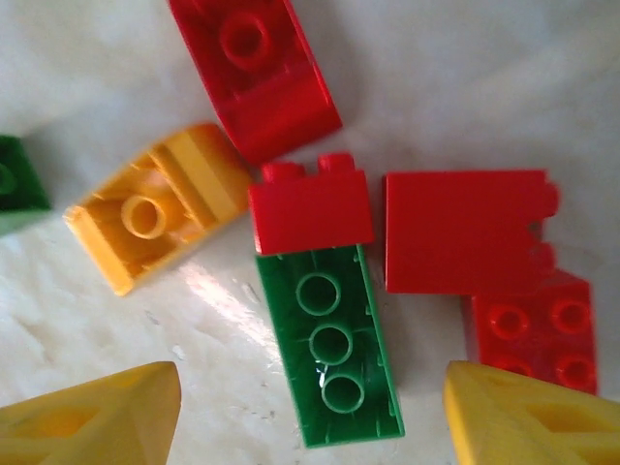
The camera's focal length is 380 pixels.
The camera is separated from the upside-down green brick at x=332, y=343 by 11.9 cm.
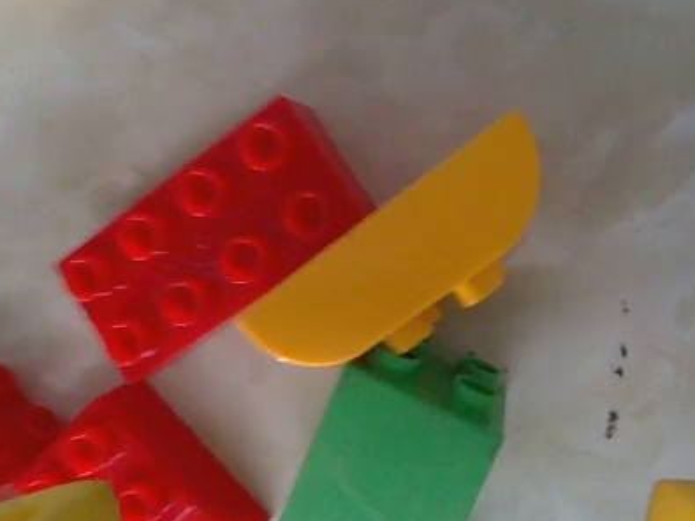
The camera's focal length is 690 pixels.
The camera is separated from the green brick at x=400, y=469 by 12.6 cm.
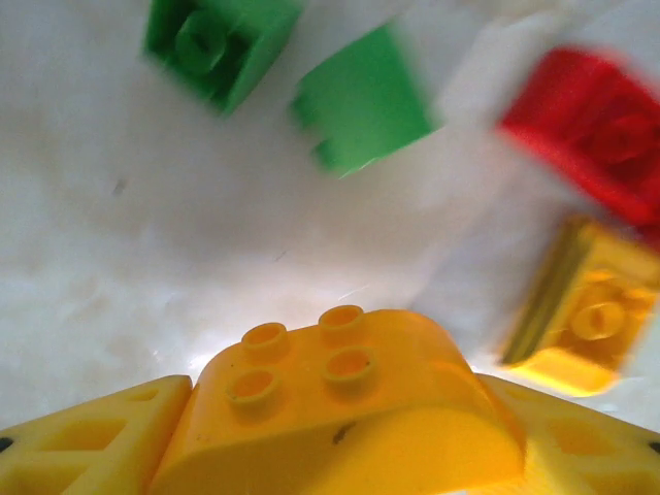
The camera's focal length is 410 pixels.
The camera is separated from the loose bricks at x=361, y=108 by 11.4 cm.
